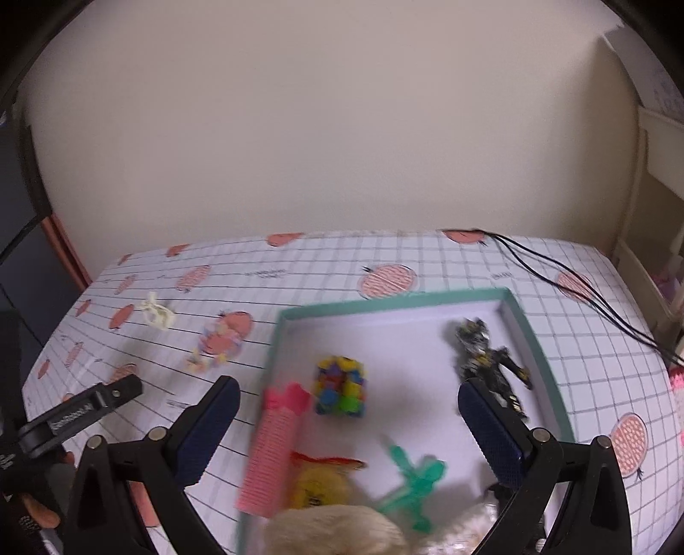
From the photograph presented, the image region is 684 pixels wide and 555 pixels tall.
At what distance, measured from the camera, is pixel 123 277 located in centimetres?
48.7

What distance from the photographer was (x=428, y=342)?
23.3 centimetres

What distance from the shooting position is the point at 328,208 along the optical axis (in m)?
0.430

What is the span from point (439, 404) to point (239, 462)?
0.561 ft

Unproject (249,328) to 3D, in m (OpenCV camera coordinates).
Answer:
(-0.113, 0.032, 0.288)

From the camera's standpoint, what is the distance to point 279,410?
174 millimetres

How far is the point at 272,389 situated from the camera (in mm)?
194

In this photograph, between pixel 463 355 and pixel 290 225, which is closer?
pixel 463 355

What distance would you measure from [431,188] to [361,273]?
0.631 ft

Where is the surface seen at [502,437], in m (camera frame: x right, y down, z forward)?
(0.050, 0.043, 0.065)

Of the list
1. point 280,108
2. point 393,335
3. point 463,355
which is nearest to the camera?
point 463,355

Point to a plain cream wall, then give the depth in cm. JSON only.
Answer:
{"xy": [321, 128], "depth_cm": 34.8}

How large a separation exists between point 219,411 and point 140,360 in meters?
0.307

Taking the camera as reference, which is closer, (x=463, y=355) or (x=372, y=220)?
(x=463, y=355)

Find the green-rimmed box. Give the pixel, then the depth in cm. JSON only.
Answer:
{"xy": [530, 337], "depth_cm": 18.6}

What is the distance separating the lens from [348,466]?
147mm

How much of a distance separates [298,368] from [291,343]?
0.105 ft

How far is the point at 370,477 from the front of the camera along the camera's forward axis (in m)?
0.156

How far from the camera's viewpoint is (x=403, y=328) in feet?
0.816
